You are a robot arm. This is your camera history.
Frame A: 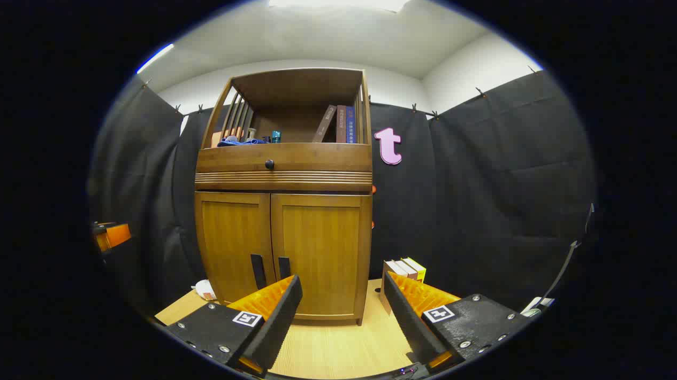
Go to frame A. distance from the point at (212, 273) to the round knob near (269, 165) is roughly 49 cm
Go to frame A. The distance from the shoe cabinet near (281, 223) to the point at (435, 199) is 114 cm.
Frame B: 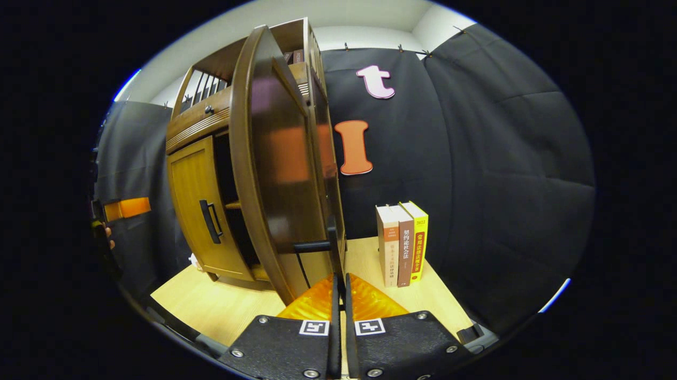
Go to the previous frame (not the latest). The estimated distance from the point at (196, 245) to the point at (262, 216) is 85 cm.
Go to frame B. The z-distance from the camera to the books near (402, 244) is 45 cm.
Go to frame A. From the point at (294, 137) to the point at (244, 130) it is 31 cm.
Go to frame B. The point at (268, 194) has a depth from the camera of 13 cm.
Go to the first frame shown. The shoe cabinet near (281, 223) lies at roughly 46 cm from the camera.
